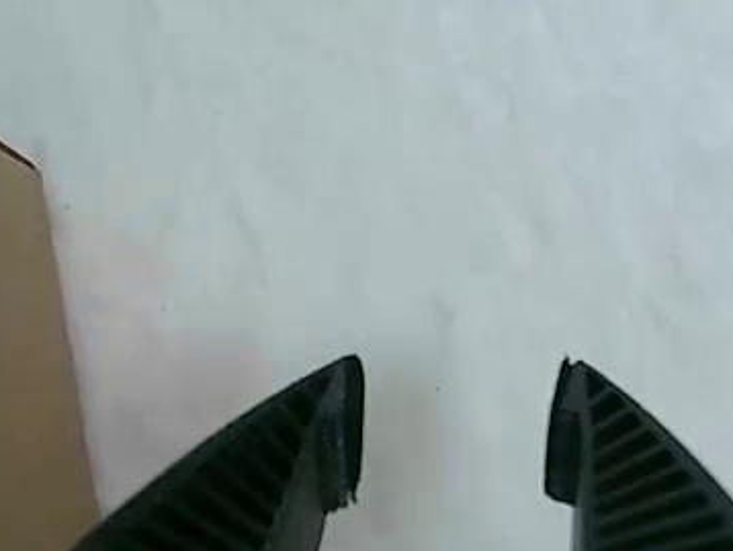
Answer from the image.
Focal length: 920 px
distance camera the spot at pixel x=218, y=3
20.8 cm
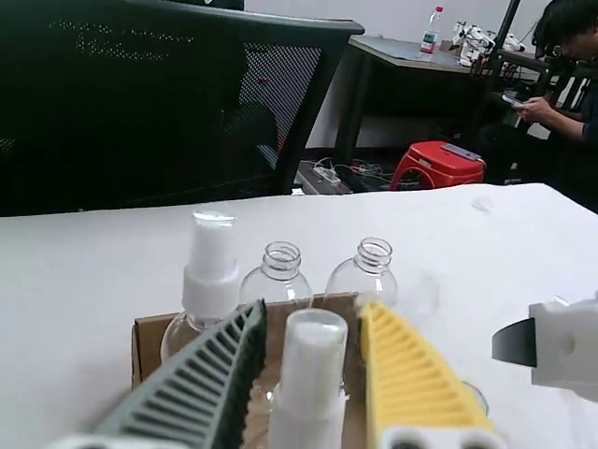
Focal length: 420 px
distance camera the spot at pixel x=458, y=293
48.8 cm
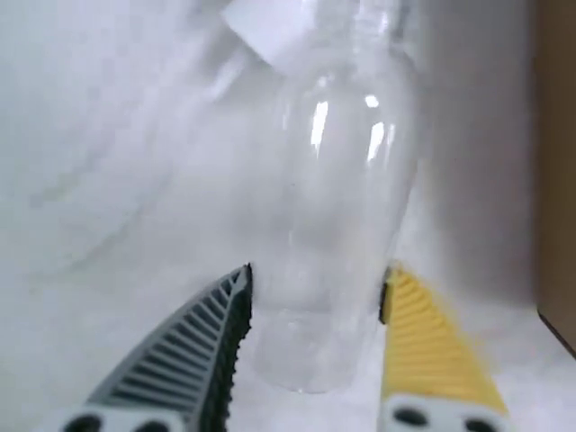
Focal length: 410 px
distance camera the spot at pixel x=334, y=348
16.1 cm
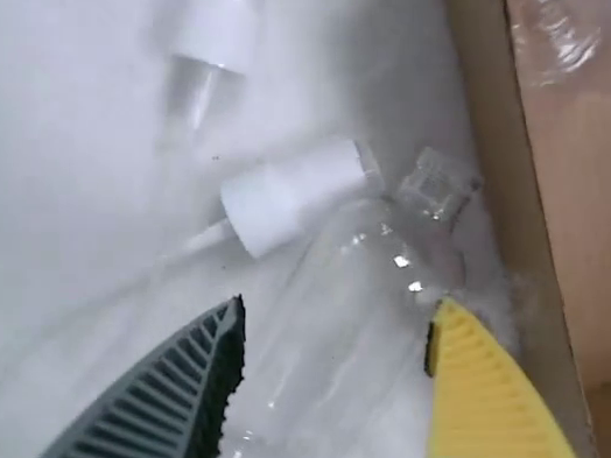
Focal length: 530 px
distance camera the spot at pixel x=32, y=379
18.3 cm
